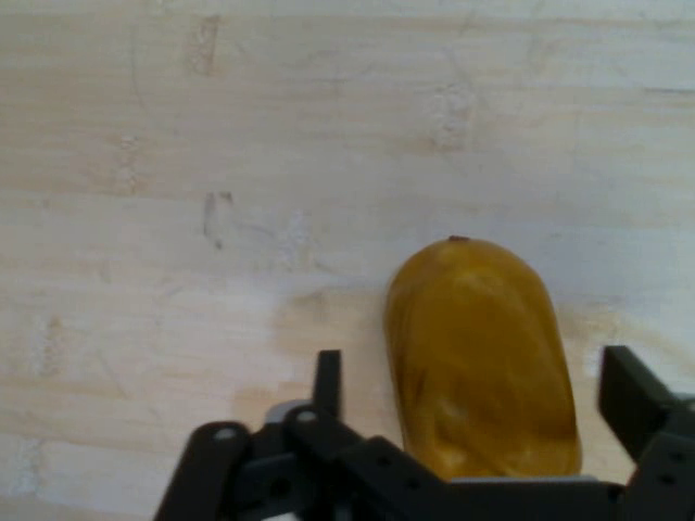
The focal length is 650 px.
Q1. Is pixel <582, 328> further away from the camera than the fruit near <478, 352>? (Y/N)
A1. Y

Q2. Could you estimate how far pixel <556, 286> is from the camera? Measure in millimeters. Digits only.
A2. 229

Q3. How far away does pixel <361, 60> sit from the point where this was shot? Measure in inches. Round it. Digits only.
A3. 10

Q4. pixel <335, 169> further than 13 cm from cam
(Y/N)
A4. Y

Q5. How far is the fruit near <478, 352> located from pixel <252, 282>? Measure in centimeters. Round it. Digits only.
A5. 9

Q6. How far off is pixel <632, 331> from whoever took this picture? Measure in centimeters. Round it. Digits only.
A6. 22

